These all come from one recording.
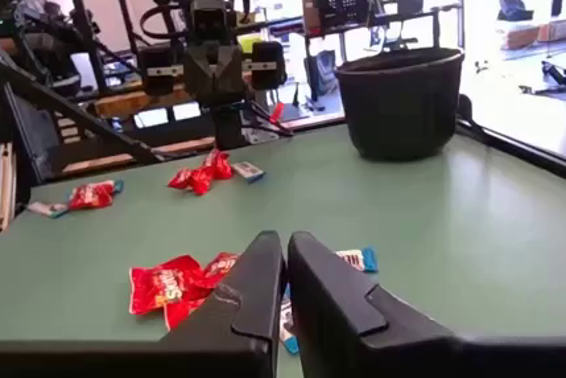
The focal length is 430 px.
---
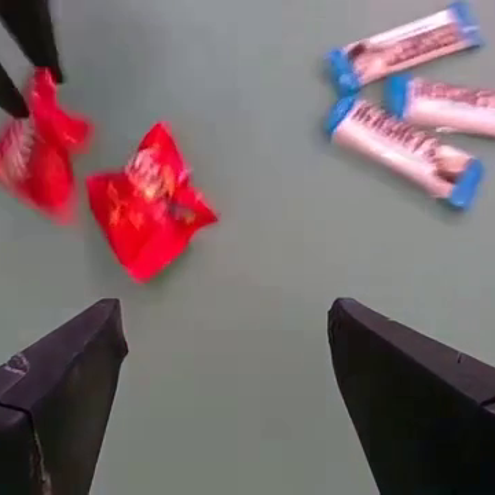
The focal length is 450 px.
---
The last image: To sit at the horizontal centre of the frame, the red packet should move right.
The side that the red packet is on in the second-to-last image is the left.
